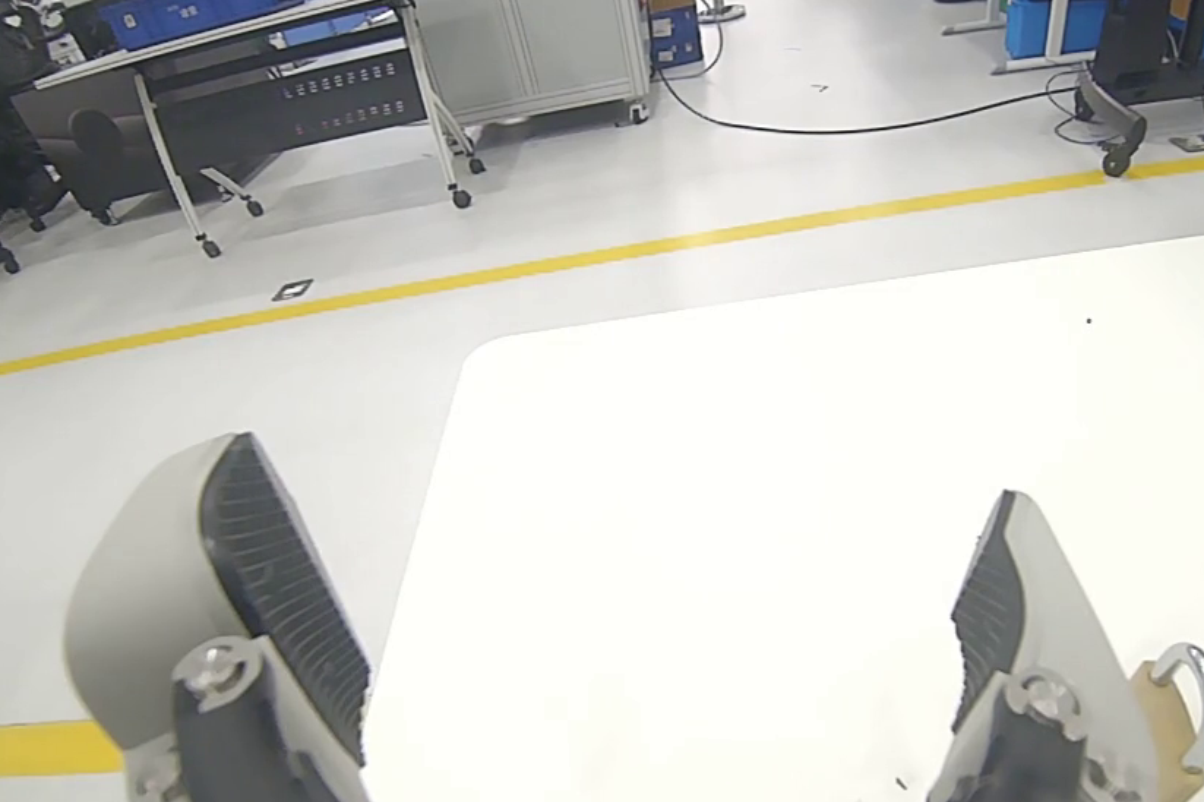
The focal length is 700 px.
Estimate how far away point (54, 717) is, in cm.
125.5
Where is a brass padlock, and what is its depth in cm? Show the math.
Position in the image: (1182, 744)
Endpoints: (1172, 646), (1195, 793)
Apparent size = √((1195 − 1172)² + (793 − 646)²) = 149 px
True size ≈ 5.0 cm
Distance from the camera = focal length × true size ÷ apparent size = 700 × 5.0 ÷ 149 = 23.5 cm
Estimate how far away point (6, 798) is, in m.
1.14
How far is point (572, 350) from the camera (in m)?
0.50
